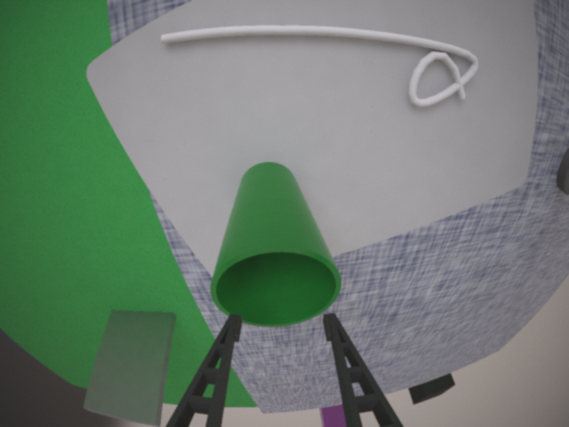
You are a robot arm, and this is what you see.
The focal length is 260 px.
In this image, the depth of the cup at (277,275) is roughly 18cm.
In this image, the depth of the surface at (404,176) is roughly 22cm.
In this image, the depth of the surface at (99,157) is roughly 94cm.
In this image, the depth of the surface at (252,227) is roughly 13cm.
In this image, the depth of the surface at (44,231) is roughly 113cm.
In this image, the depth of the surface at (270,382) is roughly 51cm.
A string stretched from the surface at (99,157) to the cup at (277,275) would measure 115cm.
